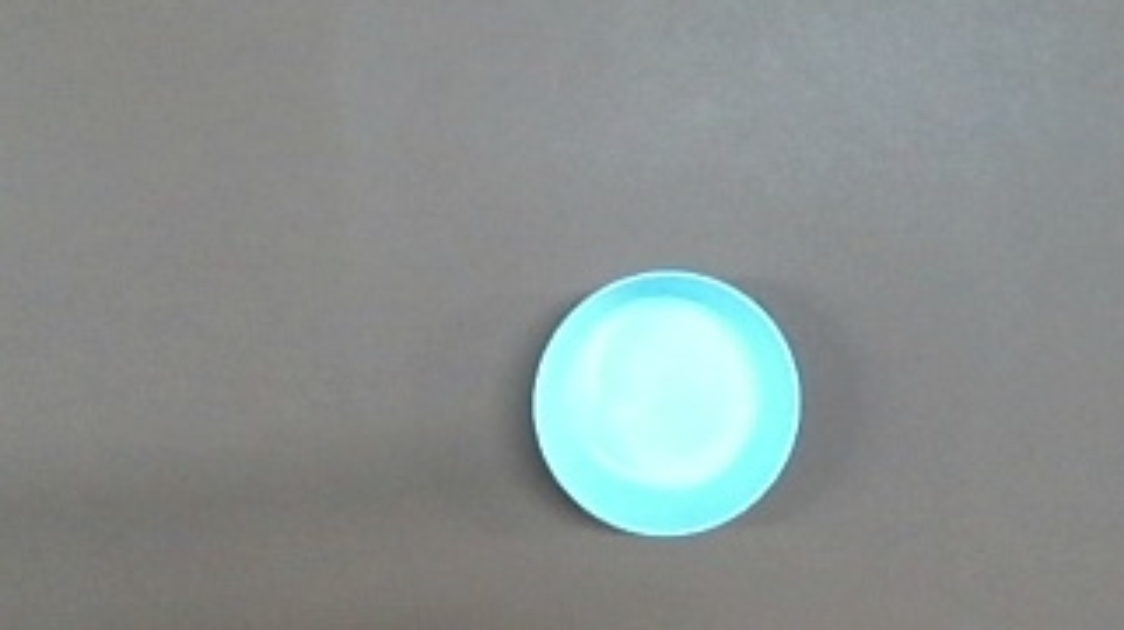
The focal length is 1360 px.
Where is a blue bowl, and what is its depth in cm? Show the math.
Position in the image: (670, 376)
Edge pixels: (574, 497), (762, 308)
Apparent size = sqrt((762 - 574)^2 + (497 - 308)^2) = 267 px
Real size ≈ 12.2 cm
Distance from the camera = focal length * real size / apparent size = 1360 * 12.2 / 267 = 62.1 cm
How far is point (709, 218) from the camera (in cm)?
63.2
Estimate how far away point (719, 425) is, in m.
0.636
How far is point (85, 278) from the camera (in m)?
0.641
